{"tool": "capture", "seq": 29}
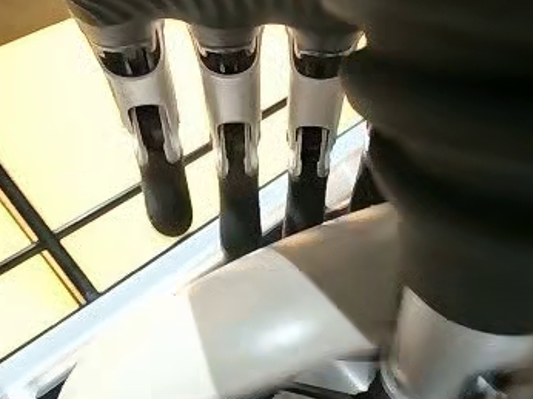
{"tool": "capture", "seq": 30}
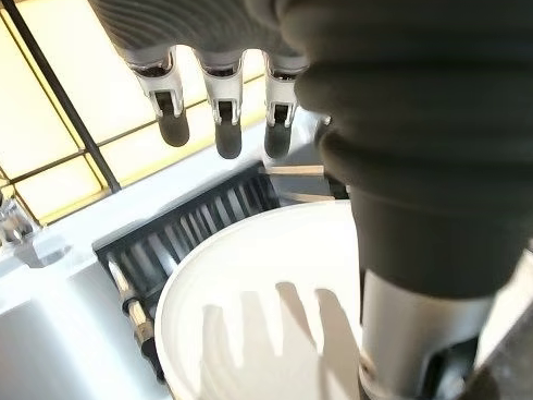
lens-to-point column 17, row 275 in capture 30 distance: 36.2 centimeters
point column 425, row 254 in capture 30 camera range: 6.0 centimeters
